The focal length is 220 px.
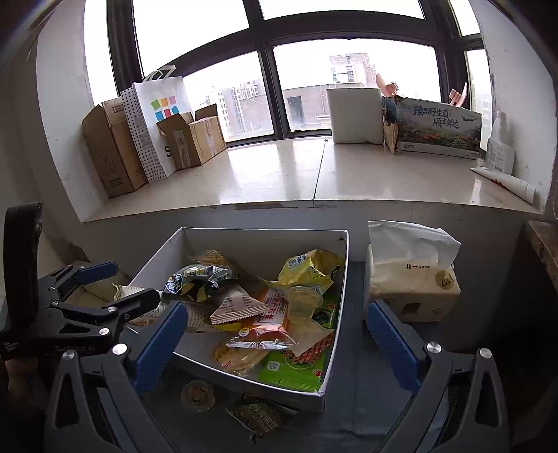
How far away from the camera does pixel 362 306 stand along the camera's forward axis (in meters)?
0.298

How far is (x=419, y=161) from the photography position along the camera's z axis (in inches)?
16.53

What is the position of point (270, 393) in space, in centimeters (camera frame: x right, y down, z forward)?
(-0.4, 13.6, 15.6)

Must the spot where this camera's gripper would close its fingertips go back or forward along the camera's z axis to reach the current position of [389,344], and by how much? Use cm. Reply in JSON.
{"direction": "back", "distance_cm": 4.9}

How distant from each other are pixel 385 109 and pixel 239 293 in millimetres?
608

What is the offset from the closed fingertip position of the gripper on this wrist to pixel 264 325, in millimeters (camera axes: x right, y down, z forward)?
(-13, 63, 108)

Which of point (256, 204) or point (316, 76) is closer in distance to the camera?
point (256, 204)

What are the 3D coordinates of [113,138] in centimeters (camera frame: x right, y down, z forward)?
(-58.3, -37.1, 54.6)

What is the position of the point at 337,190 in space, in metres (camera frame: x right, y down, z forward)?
(0.106, -0.088, 0.350)

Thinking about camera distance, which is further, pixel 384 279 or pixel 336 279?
pixel 336 279

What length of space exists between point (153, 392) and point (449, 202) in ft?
1.851

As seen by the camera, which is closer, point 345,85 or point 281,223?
point 281,223

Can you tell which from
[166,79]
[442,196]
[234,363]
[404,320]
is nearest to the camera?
[234,363]

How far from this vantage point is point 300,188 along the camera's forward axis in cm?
37.8

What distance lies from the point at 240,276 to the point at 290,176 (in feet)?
0.757

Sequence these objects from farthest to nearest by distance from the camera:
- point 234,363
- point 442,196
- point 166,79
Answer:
1. point 166,79
2. point 442,196
3. point 234,363

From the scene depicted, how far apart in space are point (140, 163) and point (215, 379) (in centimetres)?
80.3

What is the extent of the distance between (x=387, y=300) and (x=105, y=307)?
297 millimetres

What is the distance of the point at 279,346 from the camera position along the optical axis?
0.212 m

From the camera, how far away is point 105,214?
0.573 meters

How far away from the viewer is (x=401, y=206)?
0.967ft

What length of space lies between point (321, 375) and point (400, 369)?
170 mm

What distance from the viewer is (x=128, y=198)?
24.58 inches

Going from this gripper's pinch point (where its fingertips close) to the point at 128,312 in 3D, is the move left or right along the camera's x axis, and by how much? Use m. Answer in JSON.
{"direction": "left", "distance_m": 0.111}

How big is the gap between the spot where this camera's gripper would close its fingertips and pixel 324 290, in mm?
127

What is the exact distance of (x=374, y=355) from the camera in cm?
23.8

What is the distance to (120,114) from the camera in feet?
1.767
